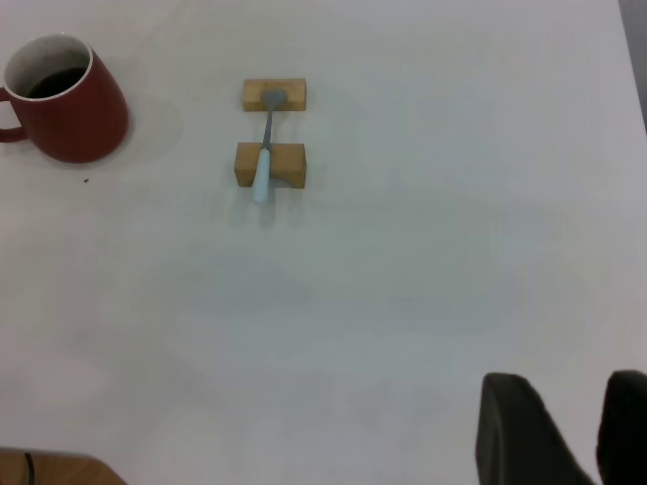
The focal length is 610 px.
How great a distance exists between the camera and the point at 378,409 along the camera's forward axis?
0.459 meters

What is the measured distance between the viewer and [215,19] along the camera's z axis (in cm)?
66.5

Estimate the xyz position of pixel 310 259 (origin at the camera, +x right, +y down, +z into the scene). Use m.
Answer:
(-0.006, 0.009, 0.522)

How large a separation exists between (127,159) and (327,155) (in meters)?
0.188

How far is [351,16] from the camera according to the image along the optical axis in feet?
2.157

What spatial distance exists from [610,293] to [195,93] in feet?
1.381

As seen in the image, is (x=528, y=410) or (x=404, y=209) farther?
(x=404, y=209)

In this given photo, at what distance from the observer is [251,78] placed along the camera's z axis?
623mm

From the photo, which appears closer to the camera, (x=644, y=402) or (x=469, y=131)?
(x=644, y=402)

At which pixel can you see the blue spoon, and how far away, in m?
(265,153), 0.532 m

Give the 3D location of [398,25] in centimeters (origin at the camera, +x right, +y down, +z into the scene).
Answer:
(8.4, -23.3, 64.7)

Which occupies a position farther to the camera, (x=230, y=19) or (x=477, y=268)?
(x=230, y=19)

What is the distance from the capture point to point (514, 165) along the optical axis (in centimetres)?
55.7

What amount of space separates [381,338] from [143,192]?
10.05 inches

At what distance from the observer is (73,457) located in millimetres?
455

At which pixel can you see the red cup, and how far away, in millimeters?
[69,101], 520 millimeters

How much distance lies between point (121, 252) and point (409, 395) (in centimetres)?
27.2

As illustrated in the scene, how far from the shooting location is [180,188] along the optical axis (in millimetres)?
564

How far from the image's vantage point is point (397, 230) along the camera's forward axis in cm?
53.0
